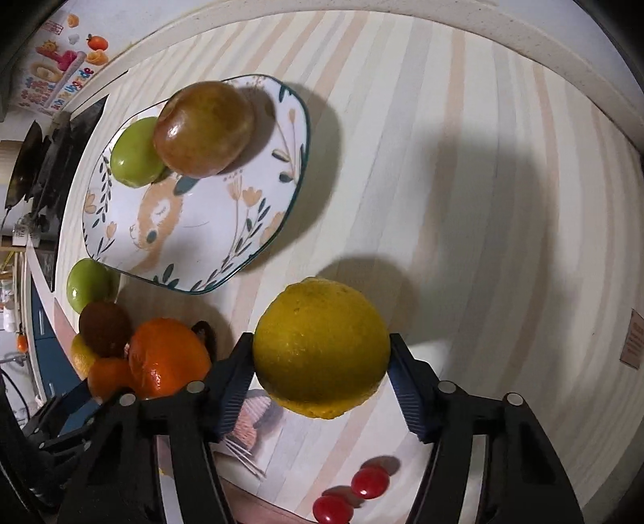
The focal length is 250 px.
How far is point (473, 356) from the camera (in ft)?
0.397

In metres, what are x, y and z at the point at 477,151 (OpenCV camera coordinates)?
(0.101, -0.078, 0.121)

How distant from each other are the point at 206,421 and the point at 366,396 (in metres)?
0.062

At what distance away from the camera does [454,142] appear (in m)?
0.125

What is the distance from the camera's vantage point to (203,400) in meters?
0.067

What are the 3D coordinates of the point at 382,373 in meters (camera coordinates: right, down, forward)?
(0.025, 0.041, 0.094)

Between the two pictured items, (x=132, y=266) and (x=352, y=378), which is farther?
(x=132, y=266)

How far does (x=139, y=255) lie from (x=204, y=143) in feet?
0.369

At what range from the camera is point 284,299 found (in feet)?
0.320

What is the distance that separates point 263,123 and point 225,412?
6.40 inches

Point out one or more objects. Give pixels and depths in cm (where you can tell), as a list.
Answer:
- stove (48, 161)
- yellow lemon (322, 347): 8.5 cm
- table (463, 181): 12.4 cm
- green apple (87, 284)
- red-brown fruit (203, 129): 10.5 cm
- small green fruit (135, 153): 12.8 cm

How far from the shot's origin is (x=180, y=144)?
0.106 metres

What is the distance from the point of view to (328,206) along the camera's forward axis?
14.3cm

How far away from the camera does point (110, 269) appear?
0.197 metres

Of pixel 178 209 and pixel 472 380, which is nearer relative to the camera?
pixel 472 380

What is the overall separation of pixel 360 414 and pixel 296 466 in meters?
0.072

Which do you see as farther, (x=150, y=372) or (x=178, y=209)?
(x=178, y=209)

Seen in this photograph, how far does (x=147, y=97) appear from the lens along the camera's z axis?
202mm
